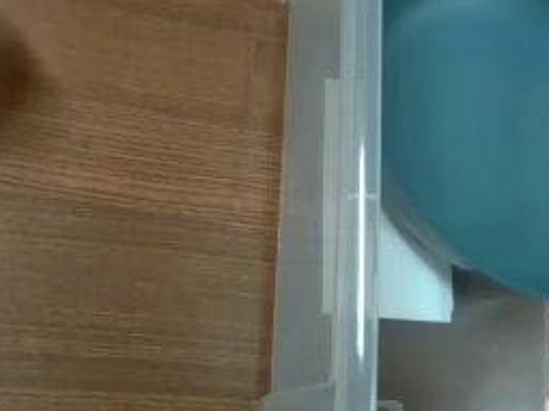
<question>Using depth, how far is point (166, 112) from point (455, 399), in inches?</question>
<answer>About 7.9 inches.</answer>
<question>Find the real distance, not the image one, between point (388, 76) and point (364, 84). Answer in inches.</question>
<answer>About 5.3 inches.</answer>
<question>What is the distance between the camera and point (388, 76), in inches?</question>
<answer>About 13.9 inches.</answer>
